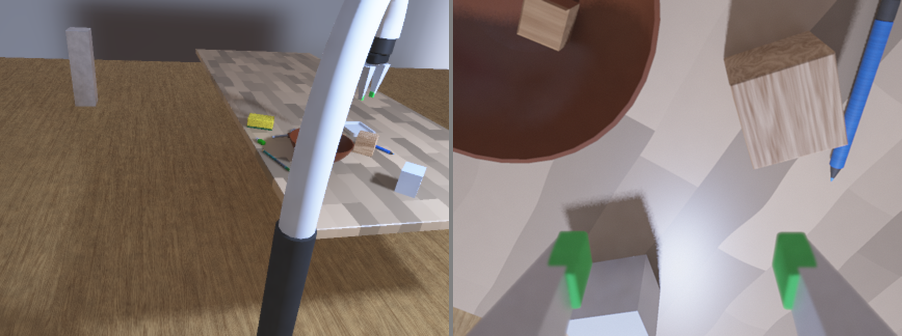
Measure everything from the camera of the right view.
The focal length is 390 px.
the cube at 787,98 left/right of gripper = right
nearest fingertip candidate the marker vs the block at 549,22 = the block
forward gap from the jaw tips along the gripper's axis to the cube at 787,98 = 12.8 cm
